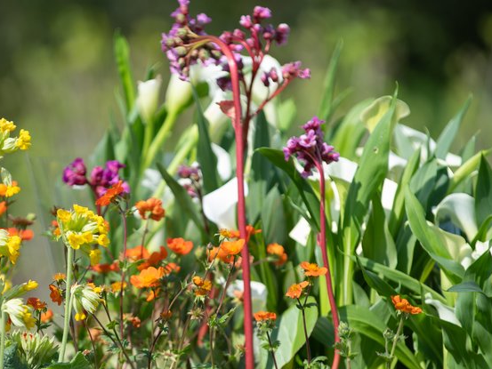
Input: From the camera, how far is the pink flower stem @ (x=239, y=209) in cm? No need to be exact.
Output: 130
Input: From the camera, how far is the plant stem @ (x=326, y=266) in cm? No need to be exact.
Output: 130
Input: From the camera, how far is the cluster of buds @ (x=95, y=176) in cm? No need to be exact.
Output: 138
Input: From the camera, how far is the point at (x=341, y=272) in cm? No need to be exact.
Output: 138
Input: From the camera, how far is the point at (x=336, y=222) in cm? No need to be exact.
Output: 139
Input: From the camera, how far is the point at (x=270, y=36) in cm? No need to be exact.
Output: 132
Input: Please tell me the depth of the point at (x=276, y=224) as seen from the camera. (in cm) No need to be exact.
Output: 145
